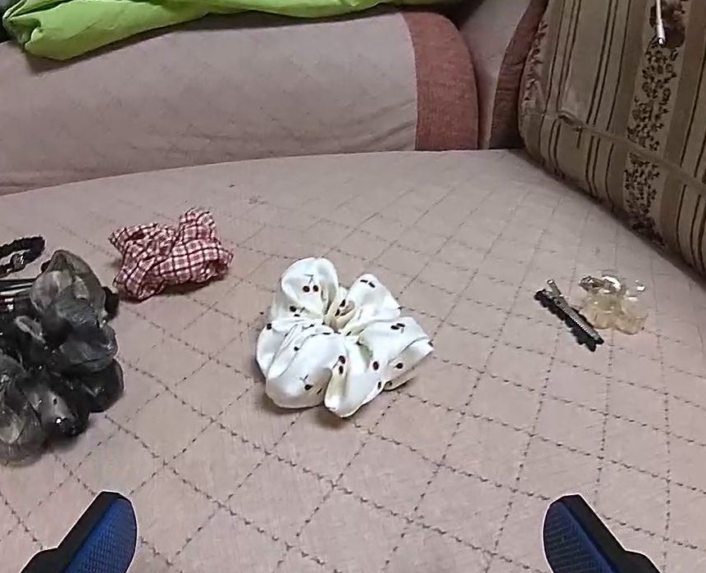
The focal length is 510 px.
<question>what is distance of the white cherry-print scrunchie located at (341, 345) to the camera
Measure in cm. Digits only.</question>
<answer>22.0</answer>
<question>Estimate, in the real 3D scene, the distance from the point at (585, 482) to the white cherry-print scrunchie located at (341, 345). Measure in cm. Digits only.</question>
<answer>12.4</answer>
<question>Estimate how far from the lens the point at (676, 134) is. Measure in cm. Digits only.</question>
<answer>37.8</answer>
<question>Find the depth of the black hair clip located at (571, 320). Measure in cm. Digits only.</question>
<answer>29.7</answer>
